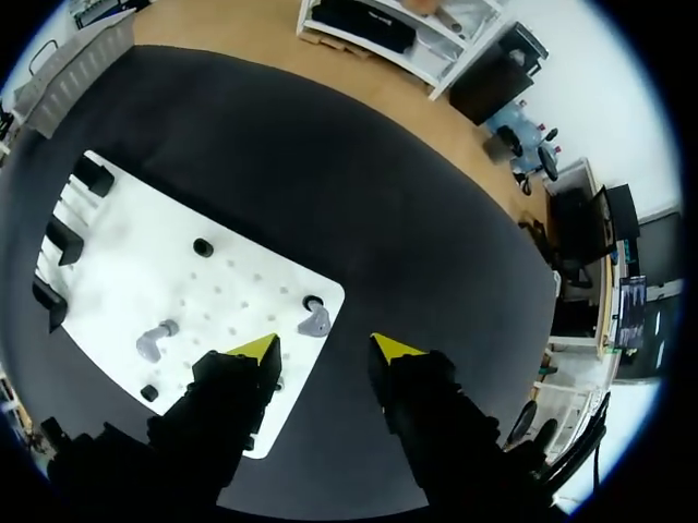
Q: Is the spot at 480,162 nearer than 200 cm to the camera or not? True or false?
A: true
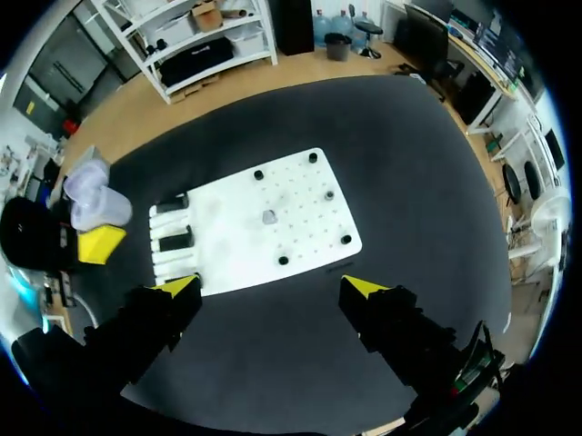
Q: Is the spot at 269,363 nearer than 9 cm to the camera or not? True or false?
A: false
